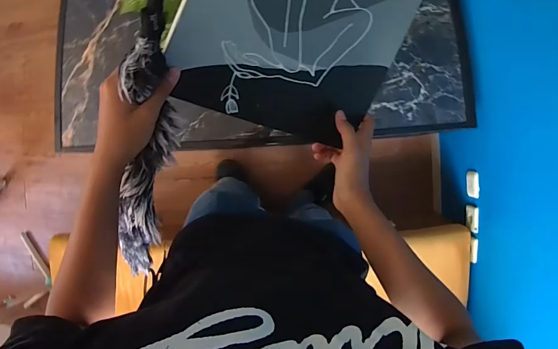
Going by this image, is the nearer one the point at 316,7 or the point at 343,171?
the point at 316,7

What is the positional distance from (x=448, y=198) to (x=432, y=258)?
1.370ft

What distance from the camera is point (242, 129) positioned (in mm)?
1005

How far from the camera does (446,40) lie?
0.947 metres

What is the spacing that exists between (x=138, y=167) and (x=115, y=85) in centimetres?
10.9

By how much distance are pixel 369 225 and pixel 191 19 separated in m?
0.336

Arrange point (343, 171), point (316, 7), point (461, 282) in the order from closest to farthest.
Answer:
point (316, 7)
point (343, 171)
point (461, 282)

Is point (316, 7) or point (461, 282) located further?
point (461, 282)

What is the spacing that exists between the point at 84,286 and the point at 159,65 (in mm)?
273

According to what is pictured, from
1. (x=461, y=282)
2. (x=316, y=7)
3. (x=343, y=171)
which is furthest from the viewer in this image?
(x=461, y=282)

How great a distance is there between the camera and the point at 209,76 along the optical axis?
0.431 meters

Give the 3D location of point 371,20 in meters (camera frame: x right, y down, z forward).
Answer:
(0.125, -0.197, 0.465)

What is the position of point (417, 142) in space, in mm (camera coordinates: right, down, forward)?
(551, -110, 1453)

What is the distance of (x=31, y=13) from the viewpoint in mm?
1593

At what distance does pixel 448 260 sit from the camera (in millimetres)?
1026

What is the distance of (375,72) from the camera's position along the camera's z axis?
512 millimetres

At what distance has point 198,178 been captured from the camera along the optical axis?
5.069 ft

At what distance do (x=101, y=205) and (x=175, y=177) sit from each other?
3.813 feet

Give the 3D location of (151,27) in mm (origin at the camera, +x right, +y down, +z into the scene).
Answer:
(-125, -142, 340)

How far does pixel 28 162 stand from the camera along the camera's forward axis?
1639 millimetres

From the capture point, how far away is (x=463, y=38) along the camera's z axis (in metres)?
0.933

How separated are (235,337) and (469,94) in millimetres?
938
